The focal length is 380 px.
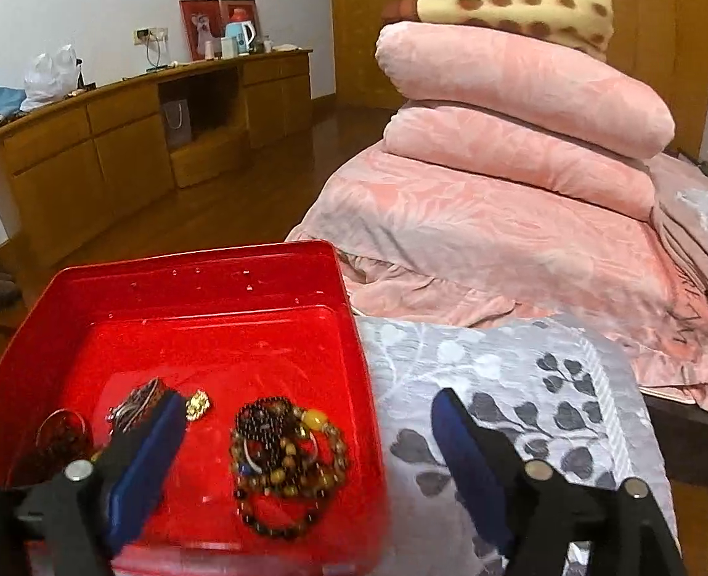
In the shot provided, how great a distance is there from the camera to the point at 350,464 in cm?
20.9

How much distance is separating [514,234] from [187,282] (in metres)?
0.50

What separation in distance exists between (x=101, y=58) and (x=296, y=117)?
1.38 m

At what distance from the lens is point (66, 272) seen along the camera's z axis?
258 millimetres

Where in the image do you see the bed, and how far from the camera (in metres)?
(524, 259), 0.563 metres

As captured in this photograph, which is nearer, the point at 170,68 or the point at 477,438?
the point at 477,438

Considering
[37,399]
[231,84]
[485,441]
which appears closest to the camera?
[485,441]

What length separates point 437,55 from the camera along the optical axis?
62.8 centimetres

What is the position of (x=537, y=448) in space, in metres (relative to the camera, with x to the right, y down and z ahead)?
(0.126, 0.105, 0.218)

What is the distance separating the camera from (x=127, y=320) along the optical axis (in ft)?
0.99

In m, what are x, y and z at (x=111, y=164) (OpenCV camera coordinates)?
(-0.978, -0.523, 1.267)

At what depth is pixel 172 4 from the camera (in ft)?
5.24

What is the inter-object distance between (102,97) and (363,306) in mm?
1353

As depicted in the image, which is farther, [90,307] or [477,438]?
[90,307]

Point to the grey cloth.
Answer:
(494, 386)

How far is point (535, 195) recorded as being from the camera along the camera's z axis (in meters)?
0.68

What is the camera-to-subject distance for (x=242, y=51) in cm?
179.8

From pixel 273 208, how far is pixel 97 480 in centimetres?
156.8

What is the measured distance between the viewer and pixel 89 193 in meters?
1.21
